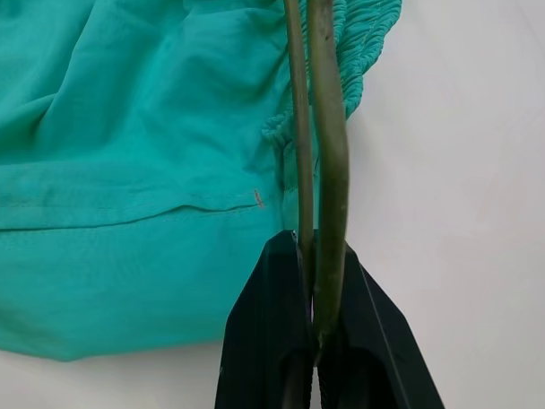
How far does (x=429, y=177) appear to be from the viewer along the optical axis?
0.208 meters

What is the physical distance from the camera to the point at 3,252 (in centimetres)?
13.2

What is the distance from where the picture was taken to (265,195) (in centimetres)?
14.2

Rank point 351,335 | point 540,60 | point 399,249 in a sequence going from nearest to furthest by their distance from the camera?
point 351,335
point 399,249
point 540,60

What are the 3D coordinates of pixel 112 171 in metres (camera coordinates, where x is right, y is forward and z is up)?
(-0.067, 0.145, 0.014)

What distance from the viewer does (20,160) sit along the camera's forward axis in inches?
5.68

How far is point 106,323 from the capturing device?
129mm

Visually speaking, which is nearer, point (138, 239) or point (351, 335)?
point (351, 335)

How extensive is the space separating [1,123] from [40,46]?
0.045 m

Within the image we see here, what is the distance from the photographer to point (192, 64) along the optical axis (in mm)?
151

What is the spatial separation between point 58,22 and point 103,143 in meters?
0.067

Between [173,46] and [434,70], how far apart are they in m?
0.170

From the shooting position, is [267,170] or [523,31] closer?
[267,170]

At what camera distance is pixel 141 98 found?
0.157m

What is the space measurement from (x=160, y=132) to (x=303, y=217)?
94 mm

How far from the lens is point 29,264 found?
0.130m

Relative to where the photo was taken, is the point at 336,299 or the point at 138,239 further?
the point at 138,239

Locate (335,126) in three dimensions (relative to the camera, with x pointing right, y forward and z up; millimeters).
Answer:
(10, 55, 12)

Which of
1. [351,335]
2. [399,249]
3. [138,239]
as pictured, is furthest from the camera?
[399,249]

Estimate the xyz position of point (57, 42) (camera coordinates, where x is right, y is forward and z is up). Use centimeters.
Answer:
(-10.0, 16.1, 7.6)

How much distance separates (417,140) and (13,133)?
207 millimetres

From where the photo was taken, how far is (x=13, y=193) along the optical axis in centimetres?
13.7

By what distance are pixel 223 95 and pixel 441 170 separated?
138mm
